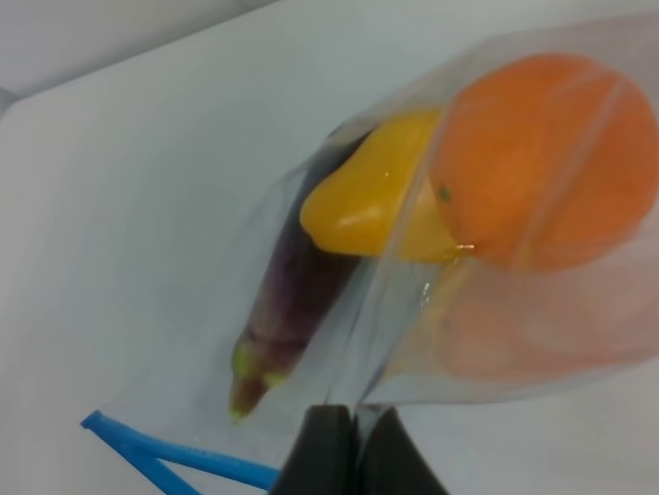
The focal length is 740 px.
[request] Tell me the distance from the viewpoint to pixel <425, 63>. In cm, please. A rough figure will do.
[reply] About 39 centimeters.
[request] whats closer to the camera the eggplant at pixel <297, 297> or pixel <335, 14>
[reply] I'd say the eggplant at pixel <297, 297>.
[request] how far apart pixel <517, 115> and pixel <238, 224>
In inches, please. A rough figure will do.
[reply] It's about 9 inches.
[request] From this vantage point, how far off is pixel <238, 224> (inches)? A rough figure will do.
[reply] Looks like 18 inches.
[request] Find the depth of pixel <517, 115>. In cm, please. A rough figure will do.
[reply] Roughly 26 centimeters.
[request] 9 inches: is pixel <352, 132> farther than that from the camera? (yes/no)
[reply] Yes.
